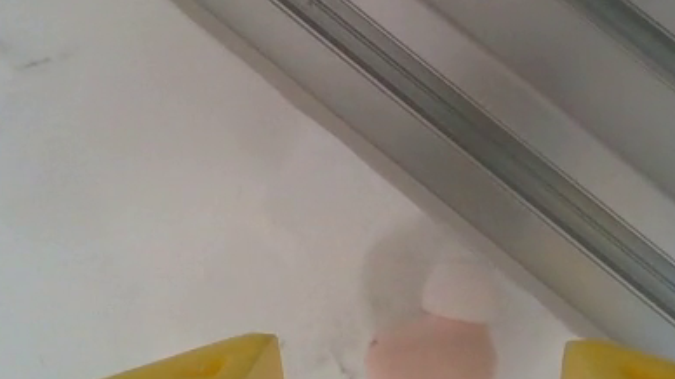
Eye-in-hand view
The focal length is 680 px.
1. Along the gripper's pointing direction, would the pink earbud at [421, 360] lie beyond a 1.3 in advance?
No.
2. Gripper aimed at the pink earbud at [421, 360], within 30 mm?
Yes.
